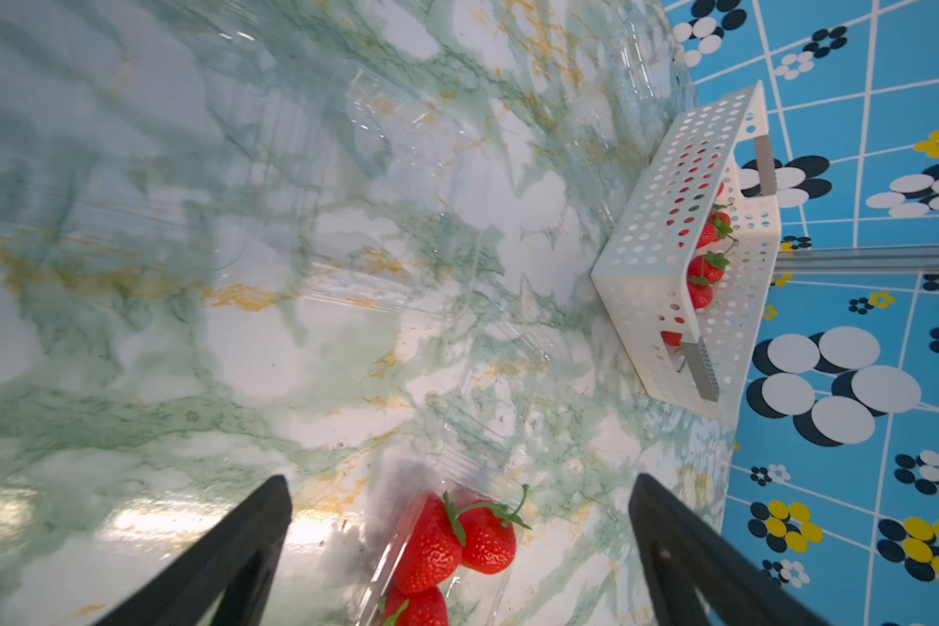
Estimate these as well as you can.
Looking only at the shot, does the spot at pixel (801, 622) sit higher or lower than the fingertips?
lower
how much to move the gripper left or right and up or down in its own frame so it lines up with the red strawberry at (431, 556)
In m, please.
left 0.012 m, down 0.124 m
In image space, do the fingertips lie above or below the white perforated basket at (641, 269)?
below
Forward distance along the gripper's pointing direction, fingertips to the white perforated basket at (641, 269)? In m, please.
0.211 m
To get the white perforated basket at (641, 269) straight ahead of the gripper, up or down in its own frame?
down
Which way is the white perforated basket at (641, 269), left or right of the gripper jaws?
right
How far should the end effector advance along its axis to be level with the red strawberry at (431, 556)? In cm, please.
5.2 cm
